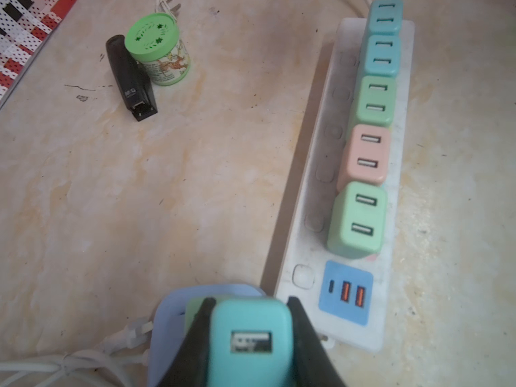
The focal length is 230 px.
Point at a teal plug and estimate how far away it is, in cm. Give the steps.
Location: (251, 324)
Opposite edges: (209, 342), (293, 342)
Size in pixels = 293 - 209 = 84 px
True size ≈ 2.6 cm
Depth = focal length × true size / size in pixels = 230 × 2.6 / 84 = 7.1 cm
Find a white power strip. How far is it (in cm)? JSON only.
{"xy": [307, 255], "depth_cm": 18.2}
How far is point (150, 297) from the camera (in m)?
0.222
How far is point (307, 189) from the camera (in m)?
0.200
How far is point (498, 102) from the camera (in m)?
0.228
